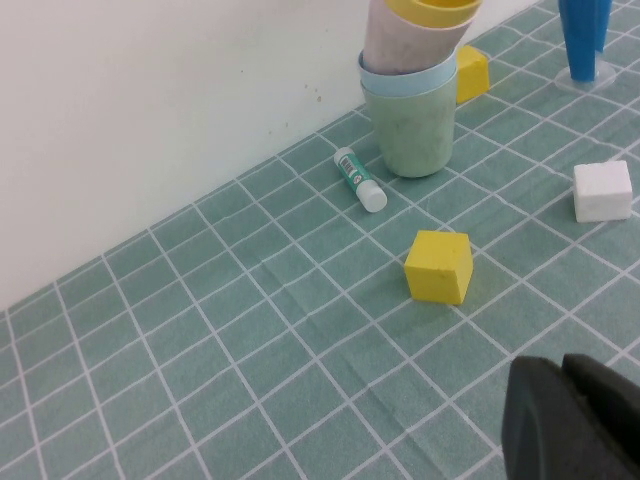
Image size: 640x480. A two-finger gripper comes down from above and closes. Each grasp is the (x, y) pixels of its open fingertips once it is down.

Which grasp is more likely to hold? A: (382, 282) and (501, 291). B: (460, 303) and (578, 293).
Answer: A

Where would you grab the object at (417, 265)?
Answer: [[403, 273], [484, 282]]

